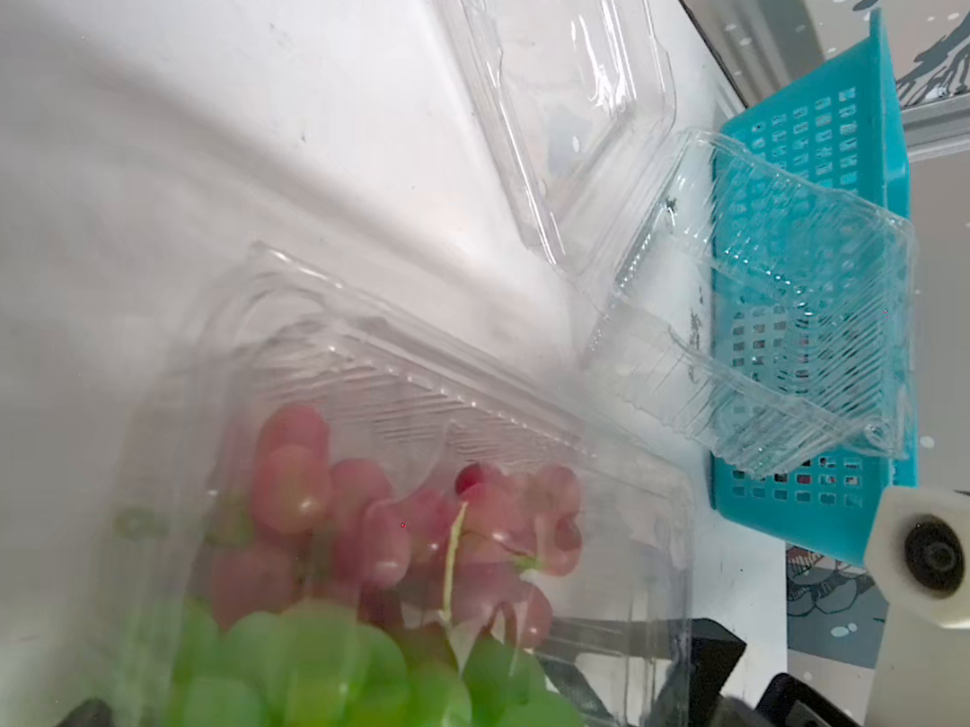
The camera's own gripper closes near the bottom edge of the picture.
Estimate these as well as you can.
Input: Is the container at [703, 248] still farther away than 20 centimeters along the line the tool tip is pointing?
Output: Yes.
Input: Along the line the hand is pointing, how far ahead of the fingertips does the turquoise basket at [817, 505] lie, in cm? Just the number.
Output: 24.7
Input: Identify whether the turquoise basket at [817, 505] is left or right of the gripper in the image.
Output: right
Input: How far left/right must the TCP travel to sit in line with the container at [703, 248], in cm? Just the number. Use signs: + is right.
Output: +21.5
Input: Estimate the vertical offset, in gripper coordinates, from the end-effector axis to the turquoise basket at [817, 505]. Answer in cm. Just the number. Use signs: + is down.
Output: +14.9
